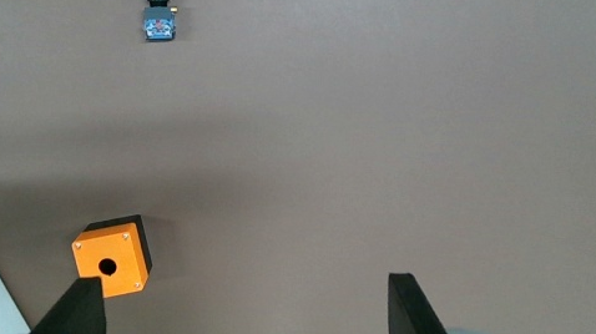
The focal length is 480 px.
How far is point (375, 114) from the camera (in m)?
0.652
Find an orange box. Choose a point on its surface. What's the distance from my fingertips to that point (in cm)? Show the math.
Where the fingertips would meet: at (246, 283), depth ≈ 16.4 cm
Orange box: at (110, 249), depth ≈ 58.9 cm
Forward = object depth − fingertip depth = 58.9 − 16.4 = 42.5 cm
Right of the fingertips ≈ -19.5 cm
Down from the fingertips ≈ 11.4 cm
Distance = √(forward² + right² + down²) = √(42.5² + (-19.5)² + 11.4²) = 48.1 cm
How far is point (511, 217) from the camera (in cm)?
68.4
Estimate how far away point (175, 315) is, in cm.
67.3
